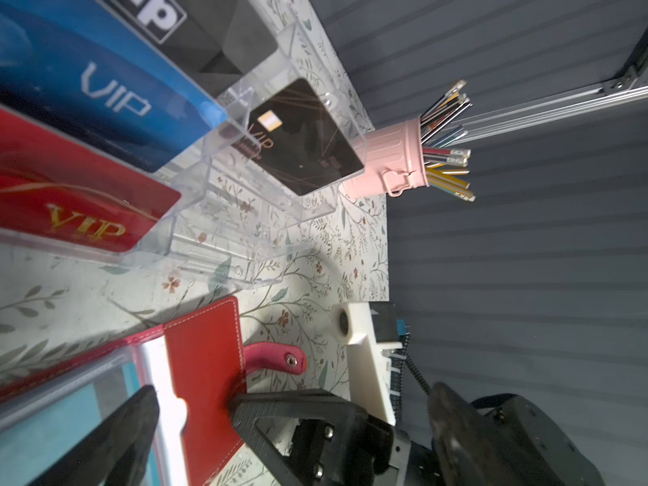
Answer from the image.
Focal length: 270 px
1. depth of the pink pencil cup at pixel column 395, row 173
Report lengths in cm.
37.3 centimeters
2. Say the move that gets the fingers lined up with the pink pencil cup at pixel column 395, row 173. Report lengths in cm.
14.6 centimeters to the right; 0.1 centimeters up
